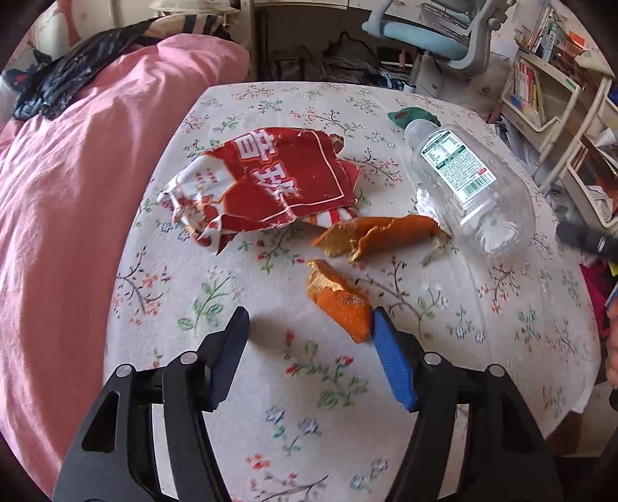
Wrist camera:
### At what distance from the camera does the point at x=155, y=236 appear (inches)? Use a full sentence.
The point at x=155, y=236 is at a depth of 5.6 in.

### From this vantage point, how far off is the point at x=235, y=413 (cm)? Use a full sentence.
Measured from the camera, the point at x=235, y=413 is 9.4 cm away.

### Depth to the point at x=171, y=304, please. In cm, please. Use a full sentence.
The point at x=171, y=304 lies at roughly 12.1 cm from the camera.

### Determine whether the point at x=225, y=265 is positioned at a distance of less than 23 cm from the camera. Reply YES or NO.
YES.

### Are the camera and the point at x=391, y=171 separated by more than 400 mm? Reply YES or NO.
NO.

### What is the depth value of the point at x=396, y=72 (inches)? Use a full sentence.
The range from the camera to the point at x=396, y=72 is 42.3 in.

